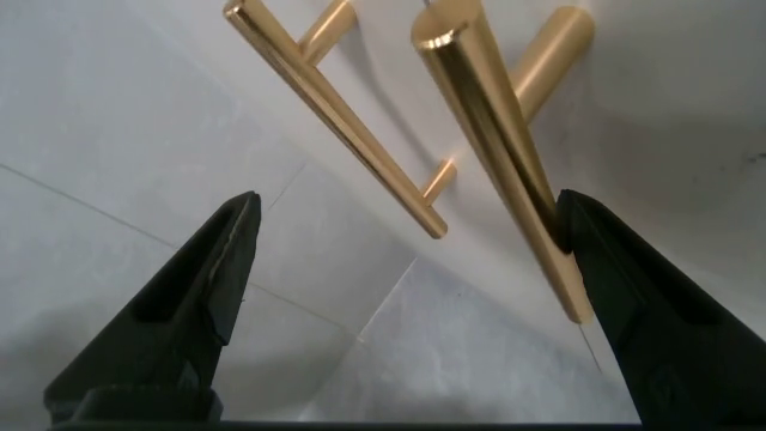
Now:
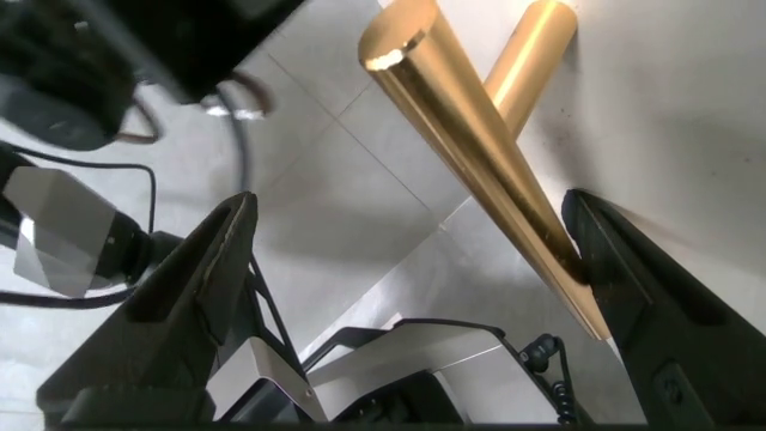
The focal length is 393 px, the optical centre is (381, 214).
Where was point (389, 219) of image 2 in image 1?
[299, 355]
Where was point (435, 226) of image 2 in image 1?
[352, 341]
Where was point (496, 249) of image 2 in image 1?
[413, 358]
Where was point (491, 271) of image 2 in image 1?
[413, 383]
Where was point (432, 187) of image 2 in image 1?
[336, 313]
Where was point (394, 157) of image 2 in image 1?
[287, 299]
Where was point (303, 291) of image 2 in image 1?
out of view
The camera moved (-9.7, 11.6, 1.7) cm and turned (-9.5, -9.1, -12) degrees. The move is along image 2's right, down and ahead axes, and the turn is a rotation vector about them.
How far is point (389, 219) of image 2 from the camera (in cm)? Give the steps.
In image 1: (299, 355)
Lens distortion: small
Corrected for the turn = (299, 355) rotated by (9.5, 9.1, 12) degrees = (345, 271)
Parallax in y = 271 - 219 = 52 px
Pixels from centre = 271 - 214 = 57 px
Depth = (focal length * move down - pixels from centre * move ahead) / parallax = (393 * 11.6 - 57 * 1.7) / 52 = (4558.8 - 96.9) / 52 = 4461.9 / 52 = 85.8 cm
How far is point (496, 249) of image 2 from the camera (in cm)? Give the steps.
In image 1: (413, 358)
Lens distortion: small
Corrected for the turn = (413, 358) rotated by (9.5, 9.1, 12) degrees = (450, 300)
Parallax in y = 300 - 249 = 51 px
Pixels from centre = 300 - 214 = 86 px
Depth = (focal length * move down - pixels from centre * move ahead) / parallax = (393 * 11.6 - 86 * 1.7) / 51 = (4558.8 - 146.2) / 51 = 4412.6 / 51 = 86.5 cm
